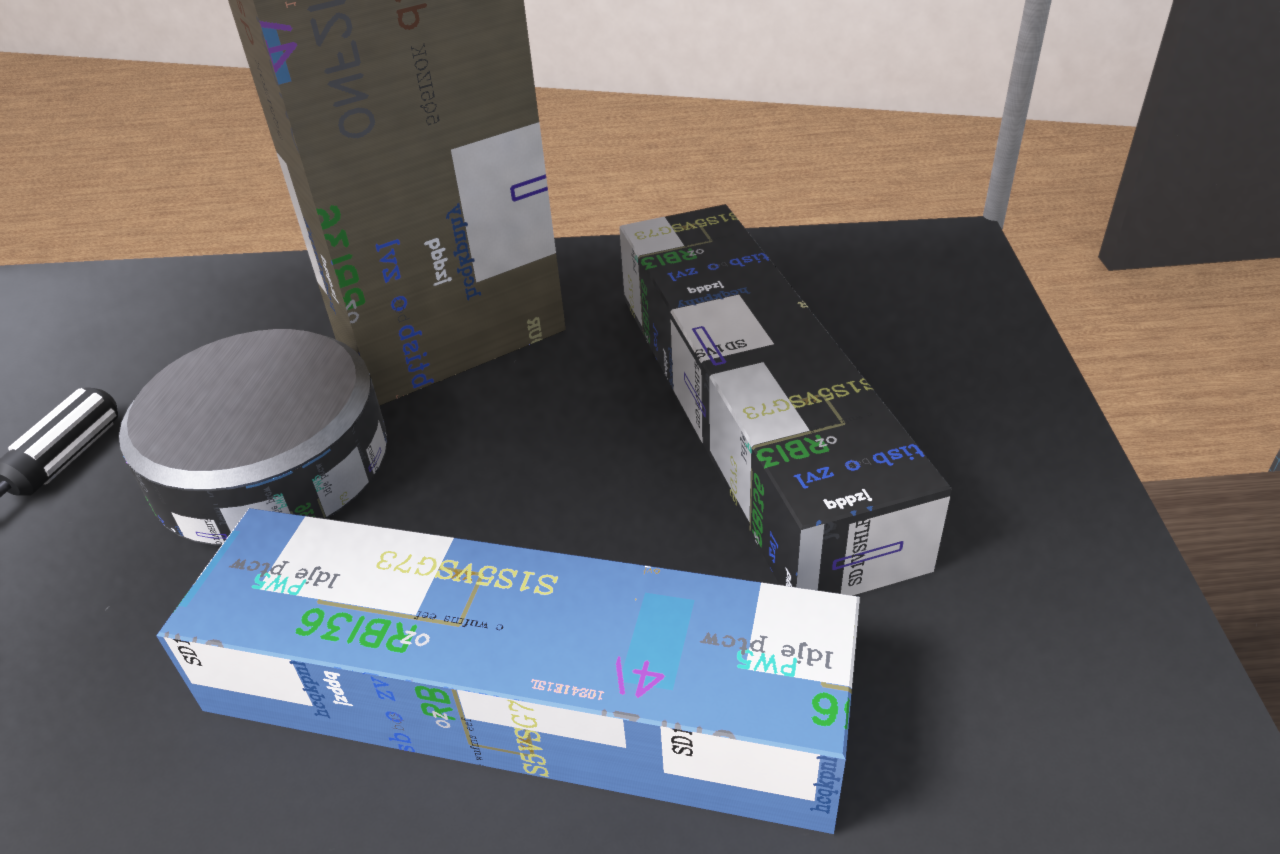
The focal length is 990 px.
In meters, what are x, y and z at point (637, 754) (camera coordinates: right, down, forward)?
(-0.001, 0.082, 0.246)

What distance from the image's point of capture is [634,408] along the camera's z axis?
14.95 inches

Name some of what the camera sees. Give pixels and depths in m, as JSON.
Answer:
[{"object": "can", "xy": [254, 432], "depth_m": 0.327}]

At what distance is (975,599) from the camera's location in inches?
11.93

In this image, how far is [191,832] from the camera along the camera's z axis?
0.852ft

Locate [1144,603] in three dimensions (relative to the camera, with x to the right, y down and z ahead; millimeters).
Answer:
(153, 53, 298)

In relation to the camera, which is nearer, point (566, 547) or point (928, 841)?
point (928, 841)

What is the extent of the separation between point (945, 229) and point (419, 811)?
0.35 metres

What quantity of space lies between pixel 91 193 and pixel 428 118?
3483mm

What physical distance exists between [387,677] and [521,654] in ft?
0.11

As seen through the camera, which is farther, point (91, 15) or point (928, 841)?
point (91, 15)

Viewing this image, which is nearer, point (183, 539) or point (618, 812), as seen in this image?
point (618, 812)

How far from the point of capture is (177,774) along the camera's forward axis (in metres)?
0.27

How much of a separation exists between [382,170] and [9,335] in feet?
0.74

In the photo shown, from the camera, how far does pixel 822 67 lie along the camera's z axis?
339.2 cm

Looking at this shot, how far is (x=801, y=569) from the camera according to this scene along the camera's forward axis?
28.9 centimetres

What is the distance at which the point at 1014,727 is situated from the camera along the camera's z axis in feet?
0.89

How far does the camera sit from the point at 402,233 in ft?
1.16
